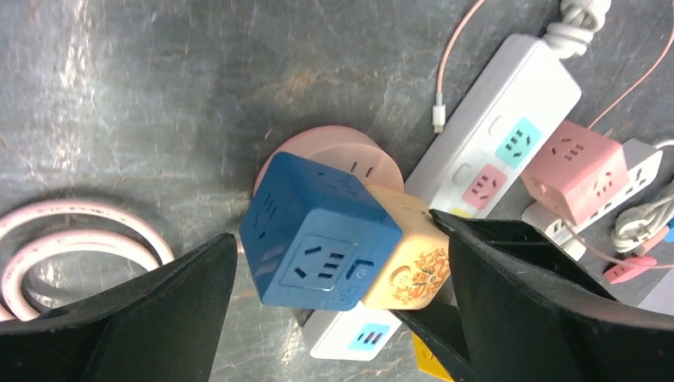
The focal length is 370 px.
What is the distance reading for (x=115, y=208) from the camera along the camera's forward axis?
0.22m

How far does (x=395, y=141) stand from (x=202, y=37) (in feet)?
0.47

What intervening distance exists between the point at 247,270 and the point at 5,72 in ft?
0.58

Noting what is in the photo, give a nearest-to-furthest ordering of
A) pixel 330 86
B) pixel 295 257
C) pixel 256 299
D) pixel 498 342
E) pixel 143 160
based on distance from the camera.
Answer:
pixel 498 342
pixel 295 257
pixel 143 160
pixel 330 86
pixel 256 299

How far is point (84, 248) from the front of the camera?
212 mm

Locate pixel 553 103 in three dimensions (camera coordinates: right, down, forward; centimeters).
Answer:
(16.2, -6.6, 27.2)

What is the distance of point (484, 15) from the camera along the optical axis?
0.25 meters

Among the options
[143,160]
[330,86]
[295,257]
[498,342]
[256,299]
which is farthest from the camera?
[256,299]

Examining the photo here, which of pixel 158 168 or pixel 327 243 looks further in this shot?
pixel 158 168

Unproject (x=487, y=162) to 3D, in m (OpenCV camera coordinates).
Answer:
(0.114, -0.022, 0.277)

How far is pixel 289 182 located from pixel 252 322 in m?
0.18

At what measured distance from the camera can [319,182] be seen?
6.89 inches

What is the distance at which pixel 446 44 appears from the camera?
0.25m

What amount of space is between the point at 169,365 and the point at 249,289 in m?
0.20

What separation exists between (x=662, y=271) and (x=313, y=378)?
704 millimetres

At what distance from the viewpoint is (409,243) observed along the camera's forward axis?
19.8 centimetres

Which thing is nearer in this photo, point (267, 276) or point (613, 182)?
point (267, 276)

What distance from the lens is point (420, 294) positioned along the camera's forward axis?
225mm

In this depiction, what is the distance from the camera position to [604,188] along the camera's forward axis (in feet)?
1.00

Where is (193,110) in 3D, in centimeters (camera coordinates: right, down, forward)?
(-7.9, -4.5, 20.6)

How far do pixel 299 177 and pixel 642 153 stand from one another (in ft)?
1.31

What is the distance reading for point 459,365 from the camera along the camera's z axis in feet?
0.71

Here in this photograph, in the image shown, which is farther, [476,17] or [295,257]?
[476,17]
